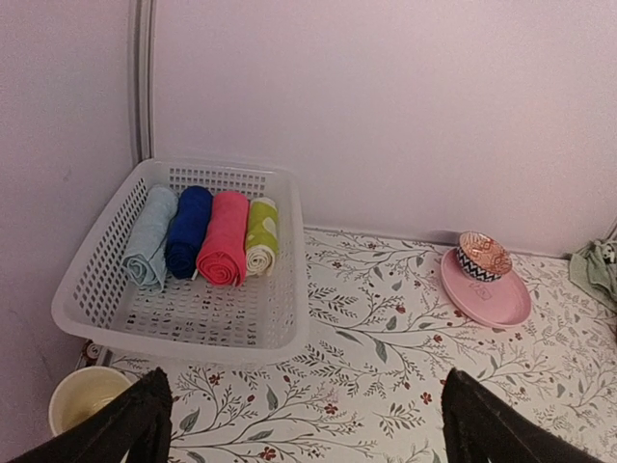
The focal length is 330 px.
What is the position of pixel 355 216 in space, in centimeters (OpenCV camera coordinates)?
(9.4, -1.9, 61.6)

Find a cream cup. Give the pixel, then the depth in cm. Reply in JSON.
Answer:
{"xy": [87, 400], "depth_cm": 25.0}

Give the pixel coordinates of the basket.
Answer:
(183, 338)

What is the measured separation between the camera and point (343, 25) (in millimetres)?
409

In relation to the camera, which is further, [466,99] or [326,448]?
[466,99]

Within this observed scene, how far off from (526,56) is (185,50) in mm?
557

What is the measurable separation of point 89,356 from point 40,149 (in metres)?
0.26

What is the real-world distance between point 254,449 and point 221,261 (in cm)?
23.4

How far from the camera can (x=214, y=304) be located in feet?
1.39

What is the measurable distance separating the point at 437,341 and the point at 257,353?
29.4 centimetres

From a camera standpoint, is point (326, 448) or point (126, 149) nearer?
point (326, 448)

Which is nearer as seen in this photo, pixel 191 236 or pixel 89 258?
pixel 89 258

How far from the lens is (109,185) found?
1.392 feet

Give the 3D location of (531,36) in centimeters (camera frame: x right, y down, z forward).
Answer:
(38.0, -32.0, 39.7)

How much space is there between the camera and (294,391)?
351 millimetres

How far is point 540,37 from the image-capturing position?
39.6 centimetres

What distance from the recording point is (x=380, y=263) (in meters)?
0.56

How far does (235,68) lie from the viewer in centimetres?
44.4

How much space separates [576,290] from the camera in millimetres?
590
